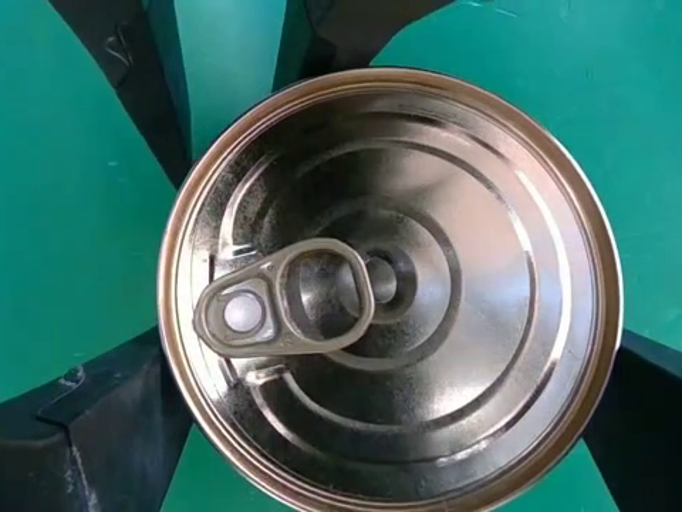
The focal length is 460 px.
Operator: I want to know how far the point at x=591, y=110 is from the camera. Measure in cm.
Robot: about 14.6 centimetres
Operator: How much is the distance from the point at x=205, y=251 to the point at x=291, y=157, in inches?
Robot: about 0.9 inches
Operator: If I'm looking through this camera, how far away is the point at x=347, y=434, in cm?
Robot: about 7.9 centimetres
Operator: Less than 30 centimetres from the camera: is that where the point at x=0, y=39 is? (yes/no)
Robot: yes
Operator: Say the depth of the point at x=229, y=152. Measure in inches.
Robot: about 3.1 inches
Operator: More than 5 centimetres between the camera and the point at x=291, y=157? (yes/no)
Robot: yes
